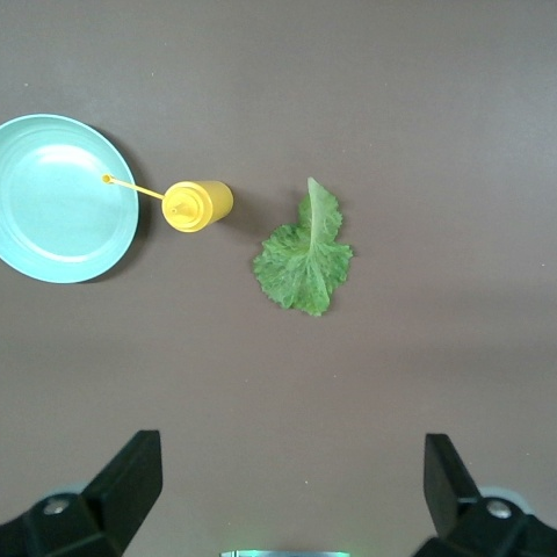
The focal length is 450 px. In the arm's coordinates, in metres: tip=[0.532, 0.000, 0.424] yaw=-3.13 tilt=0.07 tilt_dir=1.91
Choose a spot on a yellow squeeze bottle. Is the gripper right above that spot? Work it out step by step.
Yellow squeeze bottle: at (199, 203)
Going straight down, the gripper lands at: (307, 268)
Offset right in the picture ≈ -0.098 m
Offset up in the picture ≈ 0.083 m
Picture right, in the arm's axes = (cos(yaw), sin(yaw)) = (cos(-3.13), sin(-3.13)) = (-1.000, -0.012)
Picture up, in the arm's axes = (-sin(yaw), cos(yaw)) = (0.012, -1.000)
Move = offset right × picture right + offset up × picture up = -0.098 × (-1.000, -0.012) + 0.083 × (0.012, -1.000) = (0.099, -0.082) m
Goal = tip + move = (0.532, 0.000) + (0.099, -0.082) = (0.631, -0.082) m
Distance to move = √(0.099² + (-0.082)²) = 0.129 m
Lined up (within 0.02 m)? 0.129 ≥ 0.02, so no
